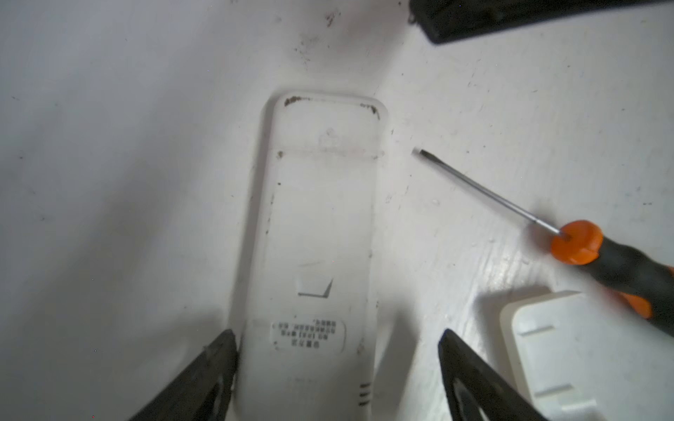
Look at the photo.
If I'm looking through this camera, how far away is the point at (314, 89)? Use m. Answer in a sentence.
Answer:
In camera coordinates, the point at (314, 89) has a depth of 0.124m.
distance camera the point at (608, 370)
Use m. Answer in a sentence.
Answer:
In camera coordinates, the point at (608, 370) has a depth of 0.106m.
How far off is the white remote control seen at (313, 234) from whoever took this picture? Use m. Answer in a sentence.
Answer:
The white remote control seen at (313, 234) lies at roughly 0.098m from the camera.
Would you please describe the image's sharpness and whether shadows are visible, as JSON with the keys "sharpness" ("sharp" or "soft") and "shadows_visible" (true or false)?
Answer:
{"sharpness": "soft", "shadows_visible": true}
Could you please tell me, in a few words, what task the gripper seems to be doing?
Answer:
Reaching to grasp a white remote-like device
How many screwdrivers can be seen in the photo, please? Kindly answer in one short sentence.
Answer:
There is one screwdriver in view.
I want to know how far the point at (238, 132) is from the camera. Use m. Answer in a sentence.
Answer:
The camera is separated from the point at (238, 132) by 0.120m.
